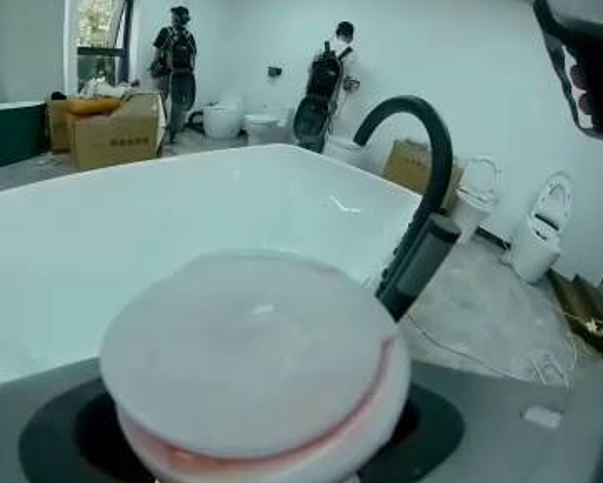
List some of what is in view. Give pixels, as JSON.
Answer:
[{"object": "bottle", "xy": [254, 365]}]

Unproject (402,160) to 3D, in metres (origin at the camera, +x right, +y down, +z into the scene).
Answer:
(0.848, -0.654, 2.034)

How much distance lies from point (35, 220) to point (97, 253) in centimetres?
19.0

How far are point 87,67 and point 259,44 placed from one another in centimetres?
228.9

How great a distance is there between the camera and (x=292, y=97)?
10.001 ft

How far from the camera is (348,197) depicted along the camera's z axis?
106.8cm

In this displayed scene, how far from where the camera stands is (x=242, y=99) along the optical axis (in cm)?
308.2

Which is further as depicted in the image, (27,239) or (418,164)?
(418,164)

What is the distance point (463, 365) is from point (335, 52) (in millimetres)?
2619

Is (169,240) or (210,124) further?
(210,124)

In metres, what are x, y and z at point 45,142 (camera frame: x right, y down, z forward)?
(-2.416, -0.980, 1.543)

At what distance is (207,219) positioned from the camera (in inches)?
33.73

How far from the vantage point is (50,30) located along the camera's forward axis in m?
1.249

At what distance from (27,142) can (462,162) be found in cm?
427.7

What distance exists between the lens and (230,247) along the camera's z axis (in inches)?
38.92

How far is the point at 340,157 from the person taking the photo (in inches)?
93.42

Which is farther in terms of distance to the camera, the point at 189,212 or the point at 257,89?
the point at 257,89

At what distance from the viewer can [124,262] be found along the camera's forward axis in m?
0.617
